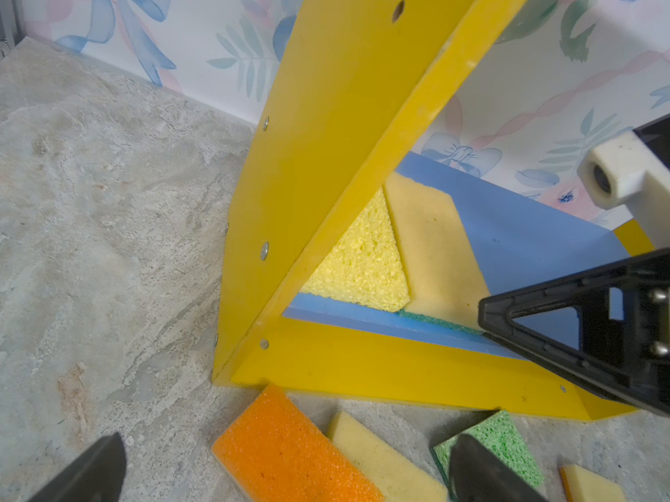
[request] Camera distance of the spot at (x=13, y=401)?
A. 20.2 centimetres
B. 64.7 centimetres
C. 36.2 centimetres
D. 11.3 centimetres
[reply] A
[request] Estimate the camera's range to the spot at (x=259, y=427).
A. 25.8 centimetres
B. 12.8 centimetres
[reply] A
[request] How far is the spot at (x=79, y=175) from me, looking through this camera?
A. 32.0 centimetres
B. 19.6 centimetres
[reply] A
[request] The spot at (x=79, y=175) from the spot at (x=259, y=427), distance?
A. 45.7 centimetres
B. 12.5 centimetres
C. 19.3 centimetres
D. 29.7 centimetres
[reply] D
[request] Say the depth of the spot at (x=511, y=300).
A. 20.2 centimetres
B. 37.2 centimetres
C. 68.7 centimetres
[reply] A
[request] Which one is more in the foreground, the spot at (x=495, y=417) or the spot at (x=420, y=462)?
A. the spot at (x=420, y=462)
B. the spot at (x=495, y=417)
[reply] A
